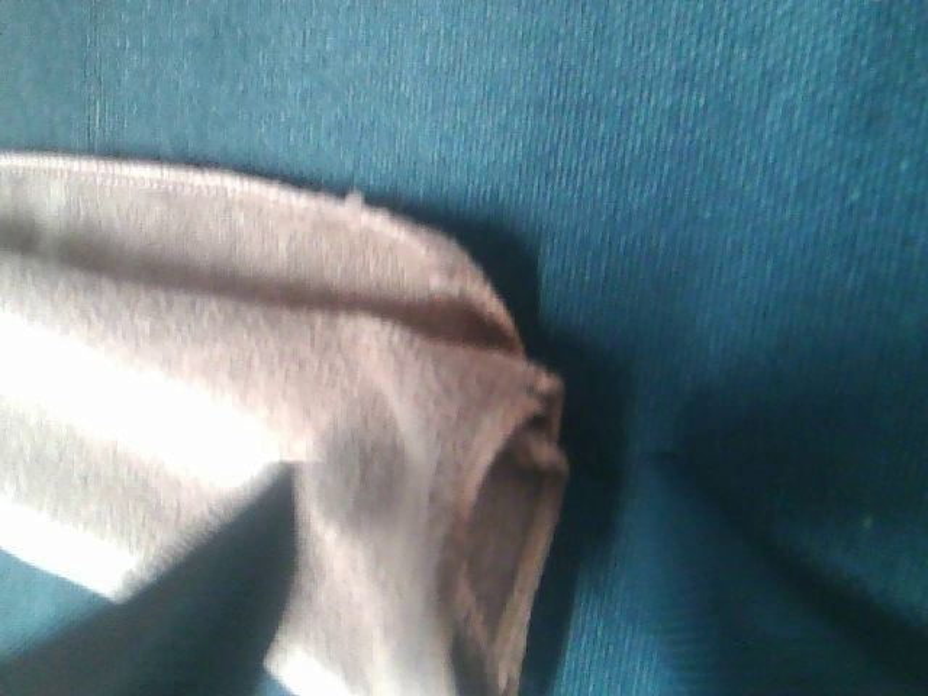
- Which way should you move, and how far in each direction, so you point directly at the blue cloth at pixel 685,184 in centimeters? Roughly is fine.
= right by 4 and up by 5
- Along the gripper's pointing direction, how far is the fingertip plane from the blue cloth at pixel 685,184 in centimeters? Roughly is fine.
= 2
